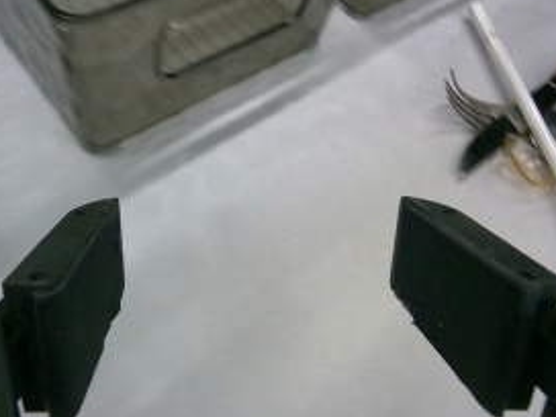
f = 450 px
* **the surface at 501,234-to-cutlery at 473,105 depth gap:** 0.037 m
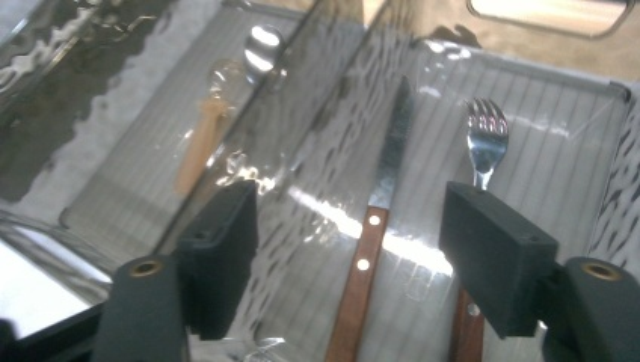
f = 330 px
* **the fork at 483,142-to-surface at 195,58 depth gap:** 0.083 m
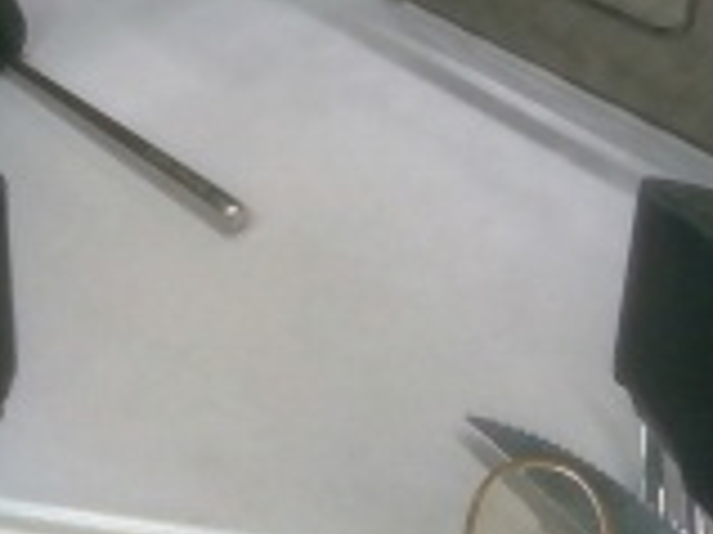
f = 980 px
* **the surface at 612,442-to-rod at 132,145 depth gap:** 0.070 m
